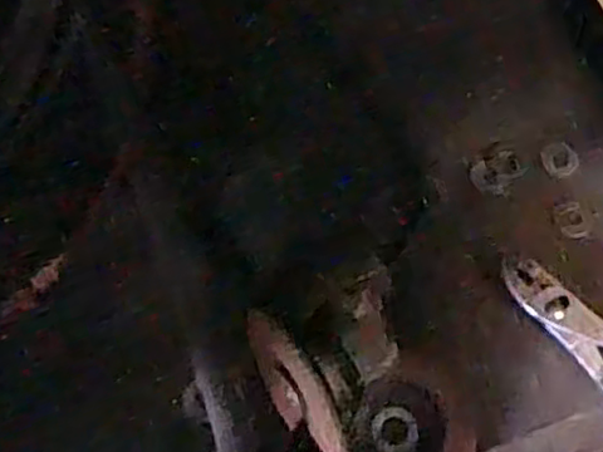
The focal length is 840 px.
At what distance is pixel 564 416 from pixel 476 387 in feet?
0.188

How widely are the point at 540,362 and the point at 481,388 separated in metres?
0.044

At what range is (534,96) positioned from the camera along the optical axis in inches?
22.55

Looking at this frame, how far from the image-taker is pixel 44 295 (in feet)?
1.827

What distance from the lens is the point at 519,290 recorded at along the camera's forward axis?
51.7 cm

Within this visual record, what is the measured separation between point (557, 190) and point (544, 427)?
158 millimetres

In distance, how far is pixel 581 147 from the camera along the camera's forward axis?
1.847 feet

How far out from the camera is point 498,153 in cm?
56.3

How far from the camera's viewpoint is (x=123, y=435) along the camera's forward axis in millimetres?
589

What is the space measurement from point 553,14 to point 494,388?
0.874ft

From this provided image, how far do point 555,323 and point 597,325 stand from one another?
27mm

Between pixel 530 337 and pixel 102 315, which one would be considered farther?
pixel 102 315

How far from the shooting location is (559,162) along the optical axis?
1.842ft

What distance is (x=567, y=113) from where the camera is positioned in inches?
22.38

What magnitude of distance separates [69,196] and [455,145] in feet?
0.854

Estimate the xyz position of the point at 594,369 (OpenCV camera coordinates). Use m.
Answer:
(0.178, 0.087, 0.502)

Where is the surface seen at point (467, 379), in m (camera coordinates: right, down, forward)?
(0.102, 0.094, 0.509)

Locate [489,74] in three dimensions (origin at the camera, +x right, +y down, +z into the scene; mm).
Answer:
(131, -106, 577)

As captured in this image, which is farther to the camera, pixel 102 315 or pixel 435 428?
pixel 102 315

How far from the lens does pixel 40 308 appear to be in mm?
556
